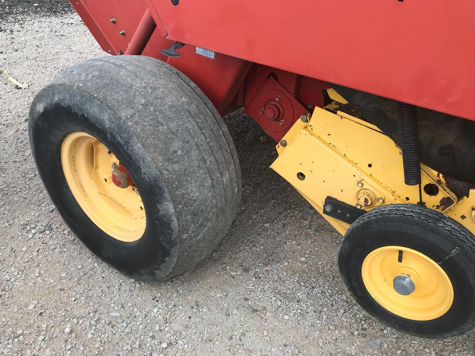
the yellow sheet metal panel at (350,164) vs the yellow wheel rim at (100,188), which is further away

yellow wheel rim

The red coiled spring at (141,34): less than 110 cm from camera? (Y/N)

N.

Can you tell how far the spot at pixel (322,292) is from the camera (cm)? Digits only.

186

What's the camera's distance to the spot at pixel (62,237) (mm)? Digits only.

2083

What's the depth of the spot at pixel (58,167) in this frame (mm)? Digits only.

1879

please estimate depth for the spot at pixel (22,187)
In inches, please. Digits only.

92

